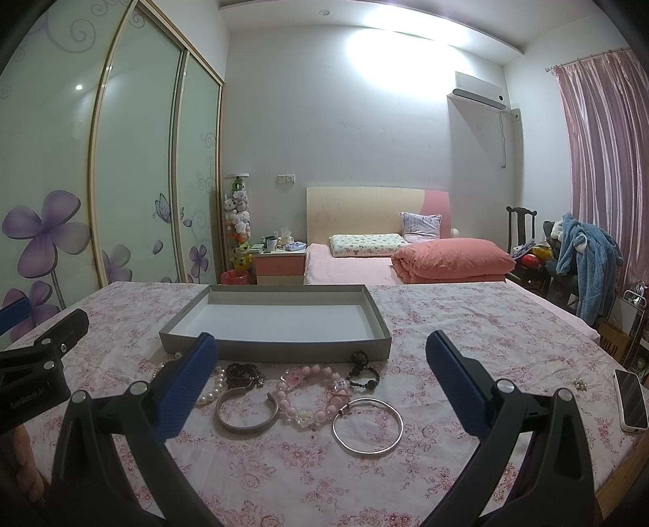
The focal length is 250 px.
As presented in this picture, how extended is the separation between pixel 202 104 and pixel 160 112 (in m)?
0.680

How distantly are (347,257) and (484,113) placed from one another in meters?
2.508

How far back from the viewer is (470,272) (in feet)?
4.100

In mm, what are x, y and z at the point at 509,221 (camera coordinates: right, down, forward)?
(1927, -438, 2073)

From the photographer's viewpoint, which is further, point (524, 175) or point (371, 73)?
point (524, 175)

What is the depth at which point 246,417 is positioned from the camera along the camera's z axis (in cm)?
21.4

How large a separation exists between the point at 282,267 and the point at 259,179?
919 millimetres

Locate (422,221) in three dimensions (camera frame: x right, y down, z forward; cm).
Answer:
(95.6, -41.5, 230.3)

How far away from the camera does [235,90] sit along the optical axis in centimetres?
207.4

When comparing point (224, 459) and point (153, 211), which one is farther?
point (153, 211)

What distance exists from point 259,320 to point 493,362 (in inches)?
15.14

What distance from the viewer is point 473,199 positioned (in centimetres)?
243.7

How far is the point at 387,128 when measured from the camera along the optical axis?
224.9cm

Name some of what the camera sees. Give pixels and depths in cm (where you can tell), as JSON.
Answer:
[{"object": "wide grey cuff", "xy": [246, 411], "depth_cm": 22.2}, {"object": "bed", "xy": [351, 270], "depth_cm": 171.6}, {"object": "pink bead bracelet", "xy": [311, 390]}, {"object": "black cord bracelet", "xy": [362, 370]}, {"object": "phone", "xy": [631, 401]}, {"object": "shallow grey tray", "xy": [283, 350], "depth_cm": 30.2}]

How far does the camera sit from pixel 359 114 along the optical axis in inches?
86.87

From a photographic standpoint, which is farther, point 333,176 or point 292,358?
point 333,176

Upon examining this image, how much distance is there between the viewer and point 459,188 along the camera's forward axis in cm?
240.7

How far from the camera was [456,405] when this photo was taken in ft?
0.236
